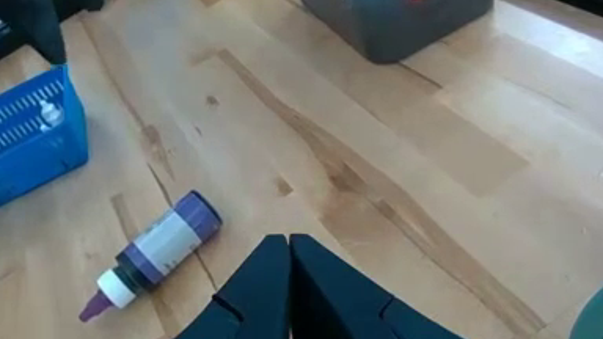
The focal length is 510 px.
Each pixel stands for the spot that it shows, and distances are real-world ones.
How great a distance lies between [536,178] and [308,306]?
0.296 metres

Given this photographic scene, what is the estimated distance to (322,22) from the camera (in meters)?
0.520

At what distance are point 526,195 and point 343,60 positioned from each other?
0.210m

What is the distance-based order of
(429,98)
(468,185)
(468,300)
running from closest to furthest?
(468,300), (468,185), (429,98)

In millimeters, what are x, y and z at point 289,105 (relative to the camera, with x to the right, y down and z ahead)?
(-12, -56, 452)

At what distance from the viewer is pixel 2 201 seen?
18.49 inches

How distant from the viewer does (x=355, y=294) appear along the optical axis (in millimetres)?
76

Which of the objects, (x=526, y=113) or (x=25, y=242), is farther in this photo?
(x=25, y=242)

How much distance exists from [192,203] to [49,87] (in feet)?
0.836

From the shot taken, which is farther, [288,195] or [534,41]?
[534,41]

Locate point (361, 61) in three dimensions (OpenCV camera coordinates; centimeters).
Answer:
(5.3, -9.6, 46.4)

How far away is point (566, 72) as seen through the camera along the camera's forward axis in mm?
390

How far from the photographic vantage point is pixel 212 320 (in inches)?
2.59

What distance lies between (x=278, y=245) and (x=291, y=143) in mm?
325

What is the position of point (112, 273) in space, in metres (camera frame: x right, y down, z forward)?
(-0.133, 0.073, 0.343)

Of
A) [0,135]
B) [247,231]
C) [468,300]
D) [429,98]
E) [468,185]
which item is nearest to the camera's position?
[468,300]

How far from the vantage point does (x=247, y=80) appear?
0.494 m

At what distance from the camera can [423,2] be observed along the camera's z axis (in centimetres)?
40.8

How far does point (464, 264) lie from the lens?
314mm

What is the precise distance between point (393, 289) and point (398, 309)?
0.829ft

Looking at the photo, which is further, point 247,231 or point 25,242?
point 25,242

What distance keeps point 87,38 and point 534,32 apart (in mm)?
535

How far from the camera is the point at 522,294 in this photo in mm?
294
